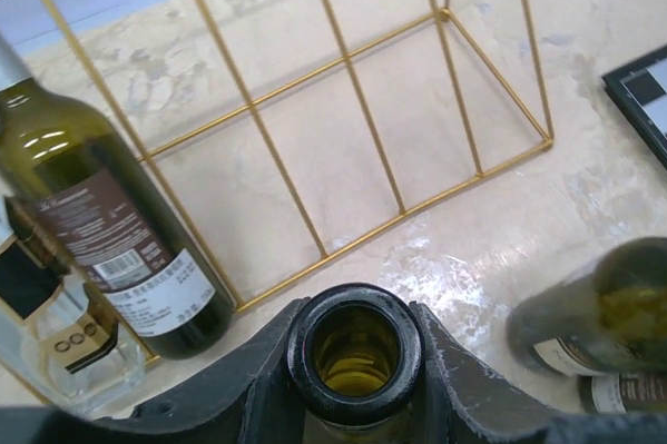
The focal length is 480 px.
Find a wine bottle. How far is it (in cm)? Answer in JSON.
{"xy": [65, 159], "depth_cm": 29.3}
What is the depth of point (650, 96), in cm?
50.1
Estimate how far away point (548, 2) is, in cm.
56.2
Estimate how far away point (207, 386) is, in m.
0.084
